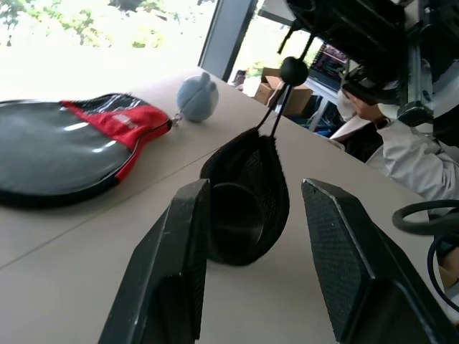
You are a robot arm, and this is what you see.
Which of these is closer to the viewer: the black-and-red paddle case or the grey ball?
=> The black-and-red paddle case
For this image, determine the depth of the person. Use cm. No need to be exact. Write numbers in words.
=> Seventy-four centimetres
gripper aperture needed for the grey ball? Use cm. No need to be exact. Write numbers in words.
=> Eight centimetres
